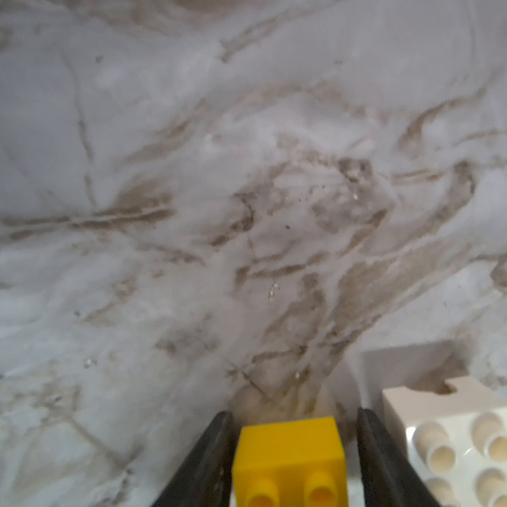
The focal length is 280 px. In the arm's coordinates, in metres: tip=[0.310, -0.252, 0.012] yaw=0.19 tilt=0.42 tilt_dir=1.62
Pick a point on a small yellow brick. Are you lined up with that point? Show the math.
Small yellow brick: pixel (289, 448)
Going straight down, the gripper lands at: (296, 424)
Gap right in the picture ≈ -0.002 m
Gap up in the picture ≈ -0.001 m
Picture right, in the arm's axes = (cos(yaw), sin(yaw)) = (cos(0.19), sin(0.19)) = (0.982, 0.189)
Picture up, in the arm's axes = (-sin(yaw), cos(yaw)) = (-0.189, 0.982)
Move = gap right × picture right + gap up × picture up = -0.002 × (0.982, 0.189) + (-0.001) × (-0.189, 0.982) = (-0.002, -0.001) m
Goal = tip + move = (0.310, -0.252) + (-0.002, -0.001) = (0.308, -0.253) m
Distance to move = √((-0.002)² + (-0.001)²) = 0.002 m
Lined up (within 0.02 m)? 0.002 < 0.02, so yes
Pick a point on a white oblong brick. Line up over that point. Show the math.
White oblong brick: pixel (462, 430)
Going straight down, the gripper lands at: (296, 424)
Gap right in the picture ≈ 0.049 m
Gap up in the picture ≈ 0.005 m (measured in the arm's xy plane; from this camera angle, the point appears below the landing spot)
Picture right, in the arm's axes = (cos(yaw), sin(yaw)) = (cos(0.19), sin(0.19)) = (0.982, 0.189)
Picture up, in the arm's axes = (-sin(yaw), cos(yaw)) = (-0.189, 0.982)
Move = gap right × picture right + gap up × picture up = 0.049 × (0.982, 0.189) + 0.005 × (-0.189, 0.982) = (0.047, 0.014) m
Goal = tip + move = (0.310, -0.252) + (0.047, 0.014) = (0.357, -0.238) m
Distance to move = √(0.047² + 0.014²) = 0.049 m
Lined up to begin with (within 0.02 m)? 0.049 ≥ 0.02, so no
